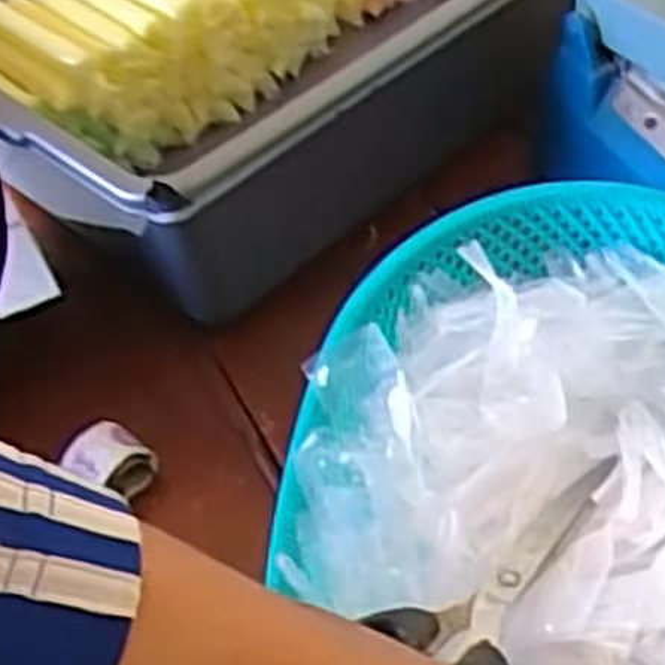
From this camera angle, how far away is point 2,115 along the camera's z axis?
2.021ft

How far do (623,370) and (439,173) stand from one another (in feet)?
0.790

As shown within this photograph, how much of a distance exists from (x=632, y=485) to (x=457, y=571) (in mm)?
85

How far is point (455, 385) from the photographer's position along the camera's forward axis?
1.705 ft

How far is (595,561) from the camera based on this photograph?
0.475 m

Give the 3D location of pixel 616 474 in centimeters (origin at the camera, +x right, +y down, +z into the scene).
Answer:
(12.3, 6.2, 50.8)

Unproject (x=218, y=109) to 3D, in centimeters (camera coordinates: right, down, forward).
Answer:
(-7.2, -14.2, 77.6)

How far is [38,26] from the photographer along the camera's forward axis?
734 mm

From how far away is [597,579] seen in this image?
46.5cm

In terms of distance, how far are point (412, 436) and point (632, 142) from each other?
226 mm

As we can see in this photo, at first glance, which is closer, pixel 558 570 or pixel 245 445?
pixel 558 570

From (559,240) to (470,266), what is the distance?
45mm

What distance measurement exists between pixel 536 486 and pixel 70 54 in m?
0.381

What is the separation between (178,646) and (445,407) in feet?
0.845

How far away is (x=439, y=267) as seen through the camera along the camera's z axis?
0.561 meters

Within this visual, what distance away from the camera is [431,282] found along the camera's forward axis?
0.559m

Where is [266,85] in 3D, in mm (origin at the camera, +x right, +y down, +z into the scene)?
(-43, -164, 807)

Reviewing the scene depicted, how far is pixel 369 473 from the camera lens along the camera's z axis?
485mm

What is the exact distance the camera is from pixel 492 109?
28.10 inches
